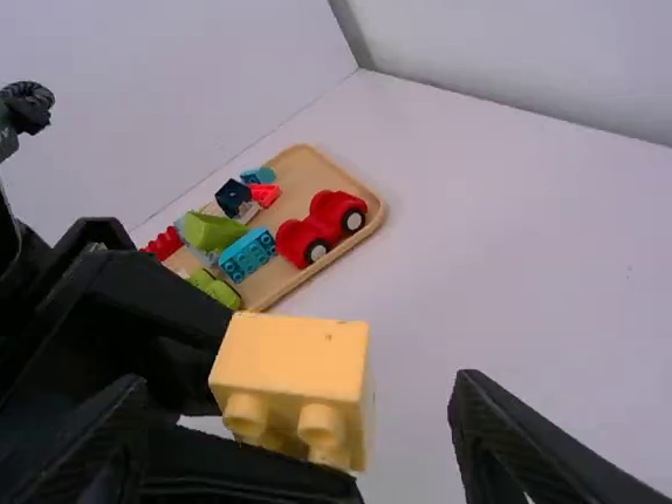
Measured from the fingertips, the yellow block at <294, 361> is 0.007m away.
